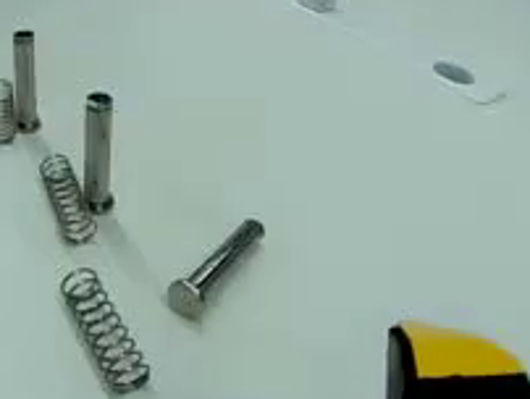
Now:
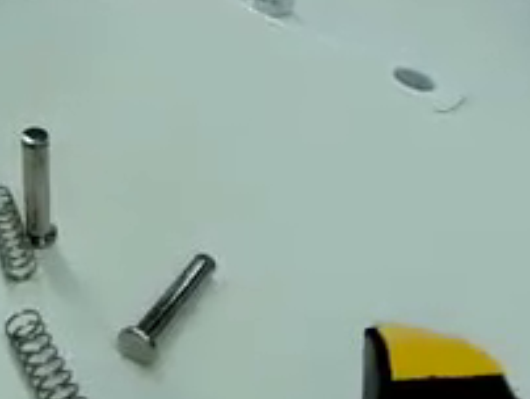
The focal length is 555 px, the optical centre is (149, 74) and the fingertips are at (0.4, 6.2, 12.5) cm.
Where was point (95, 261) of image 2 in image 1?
[149, 226]
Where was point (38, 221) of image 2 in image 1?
[96, 189]
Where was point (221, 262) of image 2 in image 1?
[267, 228]
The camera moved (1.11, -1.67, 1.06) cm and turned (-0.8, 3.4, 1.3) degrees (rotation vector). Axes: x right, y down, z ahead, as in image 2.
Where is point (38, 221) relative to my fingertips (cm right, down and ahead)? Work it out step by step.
In image 1: (96, 189)
Lens distortion: too large to triangulate
Estimated depth ≈ 23.9 cm
Right of the camera ≈ -5.0 cm
Down from the camera ≈ 6.6 cm
From the fingertips = (right, down, depth) - fingertips = (-5.0, 6.6, 23.9) - (0.4, 6.2, 12.5) = (-5.4, 0.4, 11.4) cm
Between the fingers? no
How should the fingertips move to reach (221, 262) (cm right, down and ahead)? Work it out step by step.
In image 1: (267, 228)
Lens distortion: small
With the camera's turn undone = (267, 228) rotated by (0.8, -3.4, -1.3) degrees = (236, 216)
Disparity in y = 216 - 262 = -46 px
Pixels from centre = 216 - 74 = 142 px
Depth = (focal length · move down - pixels from centre · move ahead) / disparity = (555 · (-1.67) - 142 · 1.06) / (-46) = (-926.85 - 150.52) / (-46) = -1077.37 / (-46) = 23.4 cm
Right of the camera ≈ 3.2 cm
Down from the camera ≈ 8.4 cm
From the fingertips = (right, down, depth) - fingertips = (3.2, 8.4, 23.4) - (0.4, 6.2, 12.5) = (2.8, 2.2, 10.9) cm
Between the fingers? no
